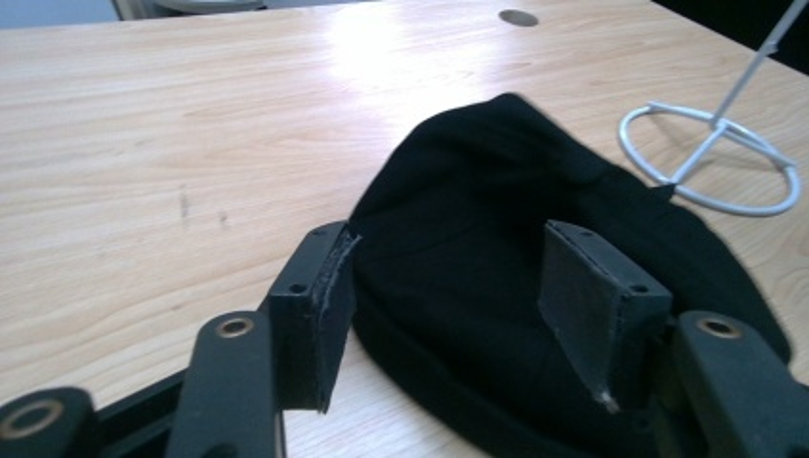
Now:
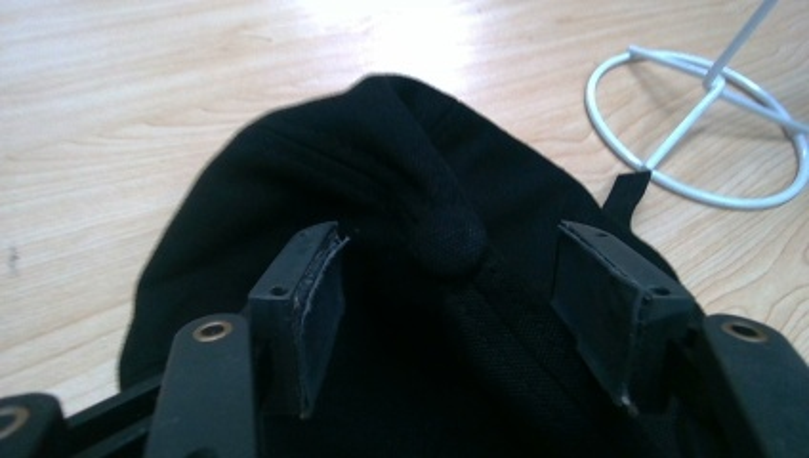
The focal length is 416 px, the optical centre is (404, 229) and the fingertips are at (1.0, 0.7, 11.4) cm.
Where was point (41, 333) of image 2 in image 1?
[249, 266]
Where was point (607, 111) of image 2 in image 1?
[636, 146]
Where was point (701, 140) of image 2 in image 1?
[711, 168]
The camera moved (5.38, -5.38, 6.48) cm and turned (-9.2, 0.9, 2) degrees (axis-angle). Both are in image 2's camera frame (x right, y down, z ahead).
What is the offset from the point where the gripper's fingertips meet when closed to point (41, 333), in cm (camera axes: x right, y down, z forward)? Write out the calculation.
Match in image 1: (249, 266)
Lens distortion: small
Without the rotation = (249, 266) rotated by (9.2, -0.9, -2) degrees = (242, 205)
Disparity in x = 242 - 41 = 201 px
Pixels from centre = 242 - 404 = -162 px
Depth = (focal length × move right - pixels from centre × move ahead) / disparity = (416 × 5.38 - (-162) × 6.48) / 201 = (2238.08 - (-1049.76)) / 201 = 3287.84 / 201 = 16.4 cm
Right of the camera ≈ -14.5 cm
Down from the camera ≈ 4.1 cm
Offset = (right, down, depth) - fingertips = (-14.5, 4.1, 16.4) - (1.0, 0.7, 11.4) = (-15.5, 3.4, 5.0) cm
Between the fingers? no
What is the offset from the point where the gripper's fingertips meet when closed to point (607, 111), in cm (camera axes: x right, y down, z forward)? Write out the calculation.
Match in image 1: (636, 146)
Lens distortion: small
Without the rotation = (636, 146) rotated by (9.2, -0.9, -2) degrees = (634, 66)
Disparity in y = 66 - 111 = -45 px
Pixels from centre = 66 - 229 = -163 px
Depth = (focal length × move down - pixels from centre × move ahead) / disparity = (416 × (-5.38) - (-163) × 6.48) / (-45) = (-2238.08 - (-1056.24)) / (-45) = -1181.84 / (-45) = 26.3 cm
Right of the camera = (x - centre x) × depth / focal length = (607 - 404) × 26.3 / 416 = 12.8 cm
Down from the camera = (y - centre y) × depth / focal length = (111 - 229) × 26.3 / 416 = -7.5 cm
Offset = (right, down, depth) - fingertips = (12.8, -7.5, 26.3) - (1.0, 0.7, 11.4) = (11.8, -8.2, 14.9) cm
Between the fingers? no
